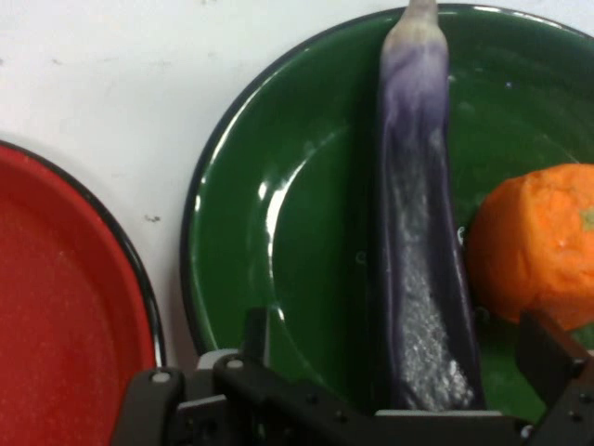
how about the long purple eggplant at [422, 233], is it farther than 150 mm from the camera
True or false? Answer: True
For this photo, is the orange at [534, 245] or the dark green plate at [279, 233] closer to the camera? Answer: orange
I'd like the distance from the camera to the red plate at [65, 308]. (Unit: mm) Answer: 237
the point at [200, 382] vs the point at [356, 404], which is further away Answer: point at [356, 404]
